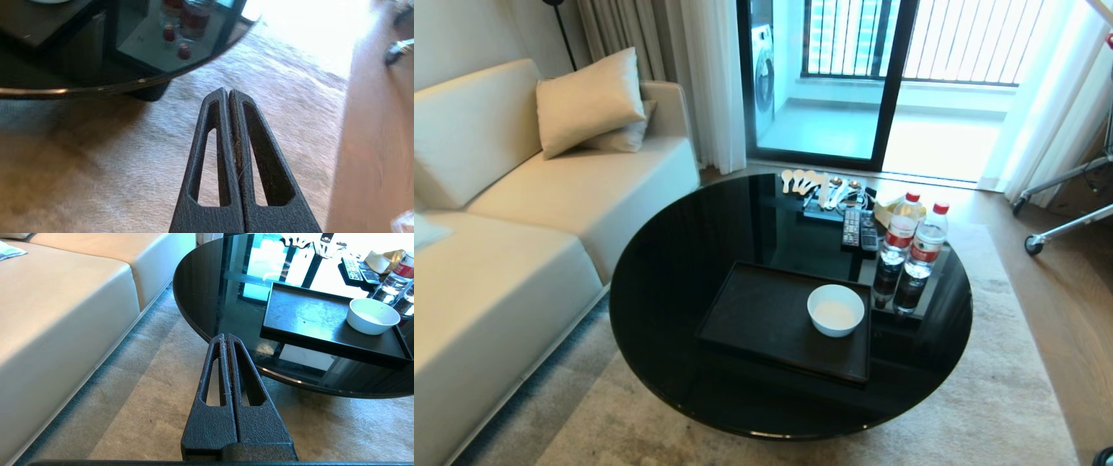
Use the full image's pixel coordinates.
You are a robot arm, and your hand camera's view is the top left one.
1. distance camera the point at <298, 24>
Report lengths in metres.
1.485 metres from the camera.
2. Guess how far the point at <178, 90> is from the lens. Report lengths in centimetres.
Looks like 106.9 centimetres.
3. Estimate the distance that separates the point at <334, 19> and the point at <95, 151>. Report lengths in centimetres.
Approximately 126.0 centimetres.
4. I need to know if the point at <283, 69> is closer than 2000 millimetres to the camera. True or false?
true
